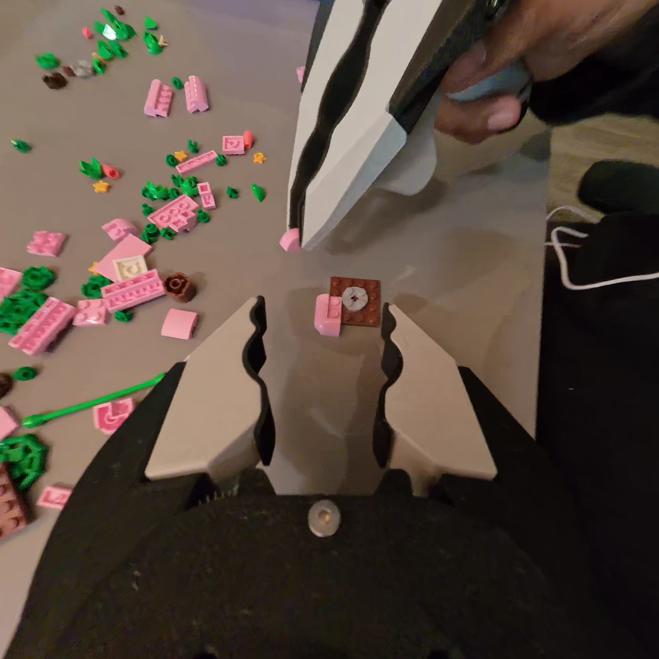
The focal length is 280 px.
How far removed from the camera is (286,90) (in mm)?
249

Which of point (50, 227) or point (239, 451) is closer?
point (239, 451)

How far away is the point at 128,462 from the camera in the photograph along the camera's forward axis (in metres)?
0.063

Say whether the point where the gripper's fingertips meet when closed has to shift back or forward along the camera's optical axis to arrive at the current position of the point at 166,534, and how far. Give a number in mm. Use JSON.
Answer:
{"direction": "back", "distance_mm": 105}

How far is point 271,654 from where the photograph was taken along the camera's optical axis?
0.120ft

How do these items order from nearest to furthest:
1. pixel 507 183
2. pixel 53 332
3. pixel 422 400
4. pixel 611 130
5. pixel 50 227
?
pixel 422 400
pixel 53 332
pixel 50 227
pixel 507 183
pixel 611 130

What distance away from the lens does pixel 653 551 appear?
4.77 inches

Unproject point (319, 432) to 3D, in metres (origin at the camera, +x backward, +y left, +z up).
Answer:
(-0.150, 0.006, -0.056)

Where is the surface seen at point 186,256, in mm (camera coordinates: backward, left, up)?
(-184, 96, 49)

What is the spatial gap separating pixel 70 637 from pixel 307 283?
16.3 cm

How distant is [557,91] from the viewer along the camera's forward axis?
6.25 inches

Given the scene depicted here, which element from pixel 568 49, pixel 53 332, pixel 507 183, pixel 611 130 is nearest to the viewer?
pixel 568 49

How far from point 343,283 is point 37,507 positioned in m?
0.193

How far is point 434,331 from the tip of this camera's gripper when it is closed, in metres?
0.071

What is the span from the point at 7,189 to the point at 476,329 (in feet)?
1.110

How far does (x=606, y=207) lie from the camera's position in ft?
0.992

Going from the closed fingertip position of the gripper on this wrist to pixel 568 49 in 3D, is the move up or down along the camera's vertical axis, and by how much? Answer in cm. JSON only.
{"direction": "up", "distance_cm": 10.8}

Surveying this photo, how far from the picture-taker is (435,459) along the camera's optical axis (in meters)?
0.064

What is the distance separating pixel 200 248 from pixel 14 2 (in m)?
0.367

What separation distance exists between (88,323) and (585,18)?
0.894 feet

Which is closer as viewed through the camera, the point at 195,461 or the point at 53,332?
the point at 195,461

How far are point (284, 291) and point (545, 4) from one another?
0.162m

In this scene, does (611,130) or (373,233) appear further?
(611,130)

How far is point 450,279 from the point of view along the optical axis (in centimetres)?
18.8

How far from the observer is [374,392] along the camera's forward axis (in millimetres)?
159

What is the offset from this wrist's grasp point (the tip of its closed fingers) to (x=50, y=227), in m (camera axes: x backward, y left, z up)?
(-0.035, 0.189, 0.055)

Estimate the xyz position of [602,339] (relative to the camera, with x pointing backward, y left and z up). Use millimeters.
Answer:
(-161, -159, -6)
